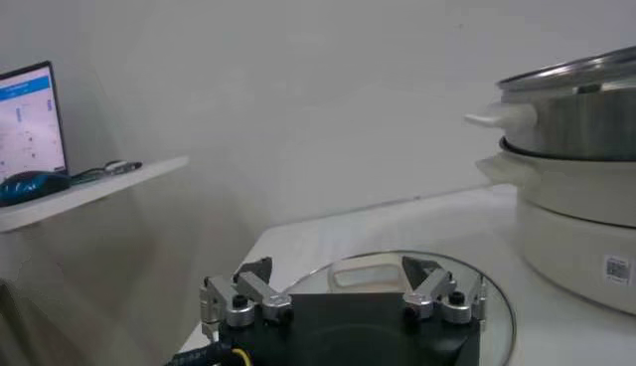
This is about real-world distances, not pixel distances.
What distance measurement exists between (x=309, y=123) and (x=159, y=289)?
0.60 metres

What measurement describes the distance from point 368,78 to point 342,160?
0.18 meters

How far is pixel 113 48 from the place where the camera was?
2.378 ft

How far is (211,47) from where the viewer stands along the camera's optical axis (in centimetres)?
69.3

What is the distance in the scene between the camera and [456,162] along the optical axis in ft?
2.23

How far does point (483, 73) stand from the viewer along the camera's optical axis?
0.63 metres

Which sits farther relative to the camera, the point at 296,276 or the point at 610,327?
the point at 296,276

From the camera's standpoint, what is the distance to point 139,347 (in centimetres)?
93.0

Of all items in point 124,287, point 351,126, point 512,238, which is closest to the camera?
point 512,238

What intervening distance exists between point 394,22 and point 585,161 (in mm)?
475

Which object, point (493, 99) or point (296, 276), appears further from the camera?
point (493, 99)

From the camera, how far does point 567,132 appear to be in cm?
28.0

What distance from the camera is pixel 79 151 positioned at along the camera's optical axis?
803 millimetres

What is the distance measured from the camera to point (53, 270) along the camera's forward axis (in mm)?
903

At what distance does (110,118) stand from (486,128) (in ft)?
2.76

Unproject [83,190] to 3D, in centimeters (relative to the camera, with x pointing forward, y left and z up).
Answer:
(43.2, 31.7, -0.6)

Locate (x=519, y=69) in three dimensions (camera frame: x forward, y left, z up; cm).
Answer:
(61.8, -37.9, 22.3)

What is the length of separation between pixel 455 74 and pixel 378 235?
35.2 centimetres

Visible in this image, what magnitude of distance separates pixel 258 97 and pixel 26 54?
574 mm

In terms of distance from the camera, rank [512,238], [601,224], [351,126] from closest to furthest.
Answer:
[601,224] → [512,238] → [351,126]

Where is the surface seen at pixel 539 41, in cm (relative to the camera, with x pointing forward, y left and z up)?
(60.2, -40.6, 27.0)

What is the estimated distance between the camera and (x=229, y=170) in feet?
2.48

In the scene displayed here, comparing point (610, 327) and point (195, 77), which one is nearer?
point (610, 327)
